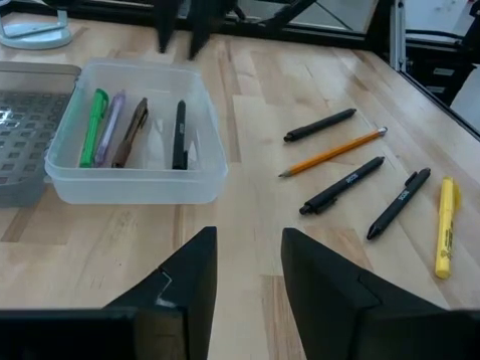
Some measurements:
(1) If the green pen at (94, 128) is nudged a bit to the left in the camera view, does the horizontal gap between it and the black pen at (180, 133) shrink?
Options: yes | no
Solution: no
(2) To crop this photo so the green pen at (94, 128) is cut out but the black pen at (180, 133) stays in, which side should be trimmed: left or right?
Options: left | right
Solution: left
